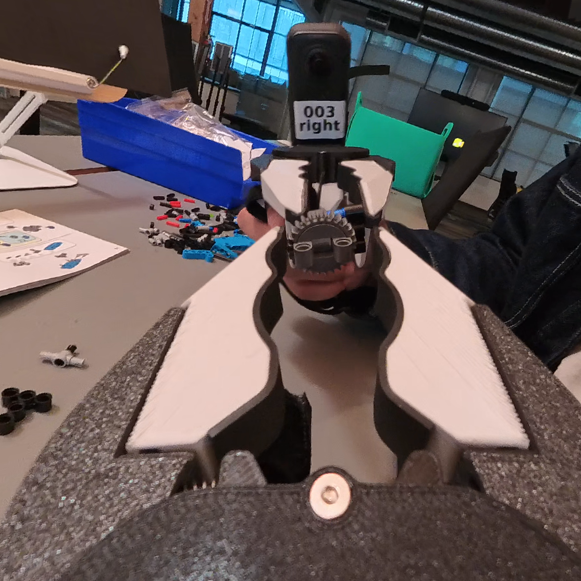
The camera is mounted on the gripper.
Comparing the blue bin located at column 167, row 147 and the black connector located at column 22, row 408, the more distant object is the blue bin.
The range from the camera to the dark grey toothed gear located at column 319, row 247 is 14.3 cm.
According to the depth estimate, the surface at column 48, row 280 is 31.1 cm from the camera.
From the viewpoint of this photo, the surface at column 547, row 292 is 31.0 cm away.
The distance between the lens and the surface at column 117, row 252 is 38.2 cm.
